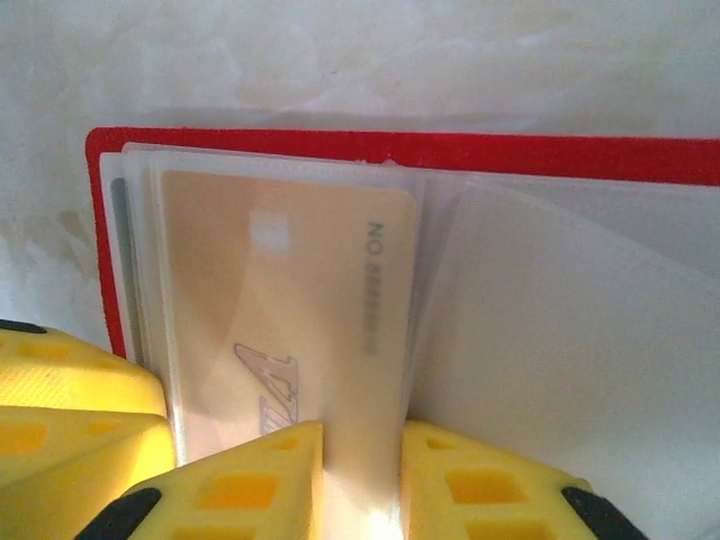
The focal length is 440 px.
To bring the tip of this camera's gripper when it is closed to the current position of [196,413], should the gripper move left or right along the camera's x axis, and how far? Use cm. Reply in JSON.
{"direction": "left", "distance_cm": 4.0}

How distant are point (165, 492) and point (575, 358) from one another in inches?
2.63

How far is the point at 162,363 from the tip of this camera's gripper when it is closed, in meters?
0.05

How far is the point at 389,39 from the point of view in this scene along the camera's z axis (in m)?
0.08

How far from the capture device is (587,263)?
0.228 feet

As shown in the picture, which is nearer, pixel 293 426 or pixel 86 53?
pixel 293 426

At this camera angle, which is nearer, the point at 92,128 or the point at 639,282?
the point at 639,282

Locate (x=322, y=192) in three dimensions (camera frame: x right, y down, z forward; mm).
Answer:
(-7, -14, 78)

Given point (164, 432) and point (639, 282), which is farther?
point (164, 432)

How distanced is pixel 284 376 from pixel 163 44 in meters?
0.08

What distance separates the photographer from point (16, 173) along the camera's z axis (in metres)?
0.13

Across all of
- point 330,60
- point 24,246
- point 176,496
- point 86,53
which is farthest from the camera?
point 24,246

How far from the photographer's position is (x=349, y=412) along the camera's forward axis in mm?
88

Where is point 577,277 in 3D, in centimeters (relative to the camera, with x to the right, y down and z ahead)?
(3.5, 0.0, 7.0)

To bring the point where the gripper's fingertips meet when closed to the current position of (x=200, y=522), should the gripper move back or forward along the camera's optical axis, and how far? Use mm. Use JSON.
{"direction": "back", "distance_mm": 36}

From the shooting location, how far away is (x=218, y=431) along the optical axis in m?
0.10

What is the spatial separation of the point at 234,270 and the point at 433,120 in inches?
1.88

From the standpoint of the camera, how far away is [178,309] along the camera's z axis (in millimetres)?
99

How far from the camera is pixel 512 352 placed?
77 mm

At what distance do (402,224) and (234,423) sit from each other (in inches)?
2.43

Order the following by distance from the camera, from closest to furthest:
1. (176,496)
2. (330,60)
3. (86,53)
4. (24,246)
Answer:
1. (176,496)
2. (330,60)
3. (86,53)
4. (24,246)

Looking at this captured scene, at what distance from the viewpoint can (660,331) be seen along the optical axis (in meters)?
0.07

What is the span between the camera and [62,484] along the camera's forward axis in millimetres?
69

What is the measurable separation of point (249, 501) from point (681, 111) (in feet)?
0.28

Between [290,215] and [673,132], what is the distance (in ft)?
0.20

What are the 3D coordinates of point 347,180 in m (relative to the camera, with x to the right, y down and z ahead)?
(-0.002, -0.016, 0.076)

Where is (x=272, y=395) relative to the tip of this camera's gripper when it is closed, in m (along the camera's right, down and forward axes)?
(-0.019, -0.010, 0.001)
